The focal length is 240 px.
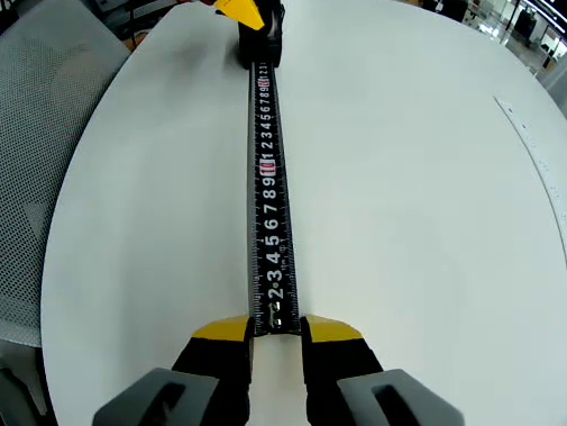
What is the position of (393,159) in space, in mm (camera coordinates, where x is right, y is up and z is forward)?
(90, 43, 176)

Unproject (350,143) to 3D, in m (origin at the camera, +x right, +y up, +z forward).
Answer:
(0.055, 0.055, 0.181)

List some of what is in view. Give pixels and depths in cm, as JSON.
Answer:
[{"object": "blade", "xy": [272, 188], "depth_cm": 14.4}, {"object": "case", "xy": [263, 42], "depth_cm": 19.1}, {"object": "table", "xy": [407, 211], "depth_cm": 15.8}]

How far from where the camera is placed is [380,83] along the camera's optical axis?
216mm

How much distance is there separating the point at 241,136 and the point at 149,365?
0.184m

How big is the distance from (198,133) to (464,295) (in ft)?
0.820

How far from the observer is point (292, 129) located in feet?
0.608

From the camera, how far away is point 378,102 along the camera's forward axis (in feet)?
0.664

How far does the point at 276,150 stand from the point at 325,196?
46mm

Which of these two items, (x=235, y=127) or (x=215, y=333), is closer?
(x=215, y=333)

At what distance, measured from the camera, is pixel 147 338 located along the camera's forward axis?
121mm

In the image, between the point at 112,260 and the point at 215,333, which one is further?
the point at 112,260

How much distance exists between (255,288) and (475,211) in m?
0.190

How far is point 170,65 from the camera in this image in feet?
0.776

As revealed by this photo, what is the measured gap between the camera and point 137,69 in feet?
0.795

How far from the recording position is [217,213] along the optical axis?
0.157 m

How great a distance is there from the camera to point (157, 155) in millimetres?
177

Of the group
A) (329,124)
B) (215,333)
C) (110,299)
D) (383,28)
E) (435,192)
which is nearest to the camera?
(215,333)
